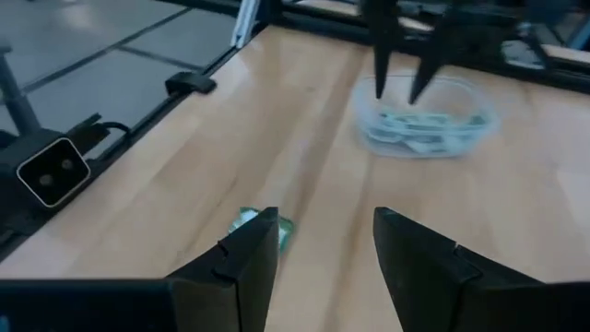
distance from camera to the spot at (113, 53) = 81.2 in.
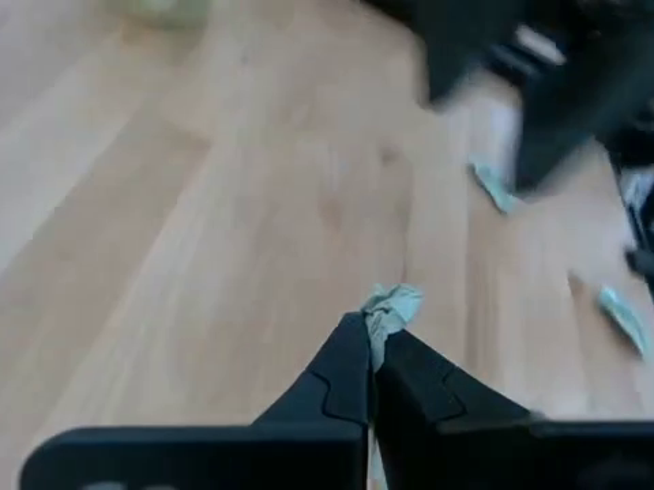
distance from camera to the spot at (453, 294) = 11.1 in.
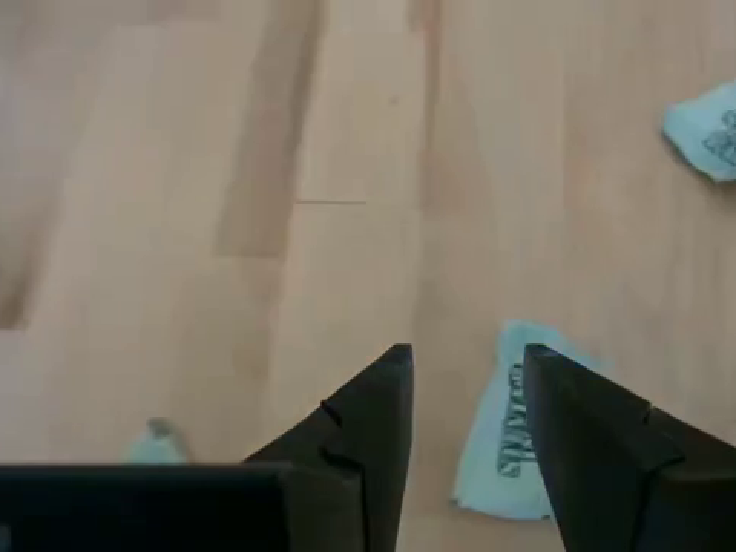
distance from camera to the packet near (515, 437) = 5.6 in.
